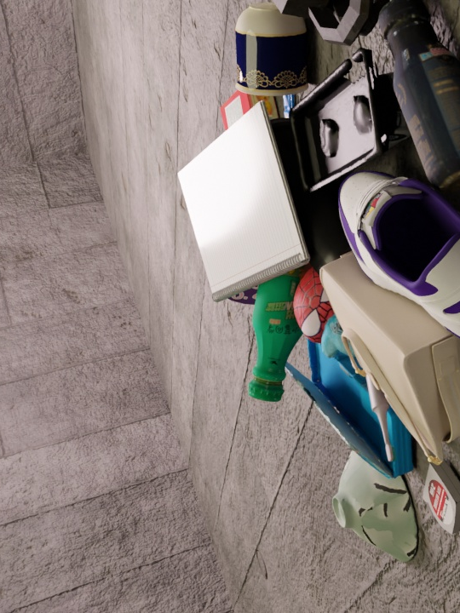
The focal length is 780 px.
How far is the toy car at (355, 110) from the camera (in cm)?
74.2
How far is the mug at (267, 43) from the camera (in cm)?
90.6
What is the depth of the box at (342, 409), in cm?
96.2
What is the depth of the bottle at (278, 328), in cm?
96.3
